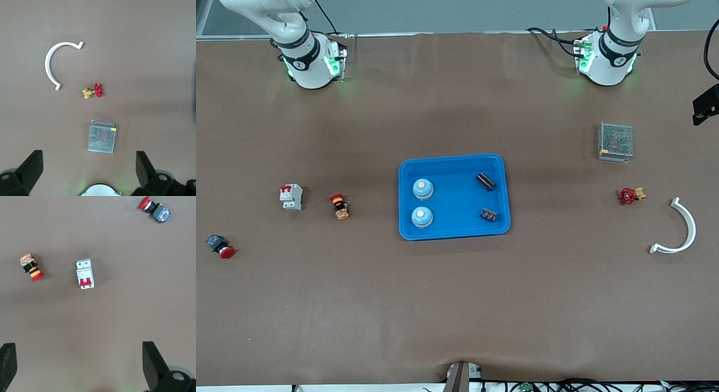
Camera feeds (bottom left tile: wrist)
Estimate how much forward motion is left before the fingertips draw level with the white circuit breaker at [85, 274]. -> 39.7 centimetres more.
